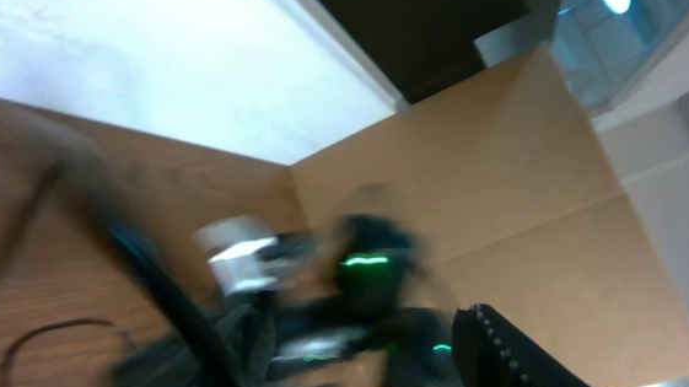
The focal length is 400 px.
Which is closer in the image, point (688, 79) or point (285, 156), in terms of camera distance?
point (285, 156)

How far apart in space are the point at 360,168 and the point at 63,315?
2.482 ft

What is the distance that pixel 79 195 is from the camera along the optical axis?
0.571m

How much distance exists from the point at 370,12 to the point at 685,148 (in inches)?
131.77

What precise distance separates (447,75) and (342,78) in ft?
1.290

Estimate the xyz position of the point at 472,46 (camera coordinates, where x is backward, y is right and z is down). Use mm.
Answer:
(-980, 322, -371)

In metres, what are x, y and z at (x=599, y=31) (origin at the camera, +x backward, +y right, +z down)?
(-2.767, 1.863, -1.182)

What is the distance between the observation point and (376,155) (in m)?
1.096

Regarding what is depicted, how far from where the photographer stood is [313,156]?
116.6 cm

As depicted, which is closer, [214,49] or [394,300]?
[394,300]

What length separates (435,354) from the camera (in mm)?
331

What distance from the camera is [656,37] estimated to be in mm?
1506

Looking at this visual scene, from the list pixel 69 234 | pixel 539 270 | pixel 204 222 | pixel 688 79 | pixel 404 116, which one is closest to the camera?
pixel 69 234

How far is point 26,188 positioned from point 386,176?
2.512 feet

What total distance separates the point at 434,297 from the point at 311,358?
775 mm

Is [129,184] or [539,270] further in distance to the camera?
[539,270]

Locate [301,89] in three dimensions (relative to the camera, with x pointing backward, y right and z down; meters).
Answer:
(-0.753, -0.080, -0.197)

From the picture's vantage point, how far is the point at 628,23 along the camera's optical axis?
2693mm

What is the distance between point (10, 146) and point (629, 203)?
1127 mm

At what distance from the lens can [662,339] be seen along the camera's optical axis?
2.769 ft

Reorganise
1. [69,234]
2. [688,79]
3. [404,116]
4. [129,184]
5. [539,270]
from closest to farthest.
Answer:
[69,234] < [129,184] < [539,270] < [404,116] < [688,79]

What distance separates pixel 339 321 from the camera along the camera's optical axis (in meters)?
0.320

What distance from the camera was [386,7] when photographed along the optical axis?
0.729 meters
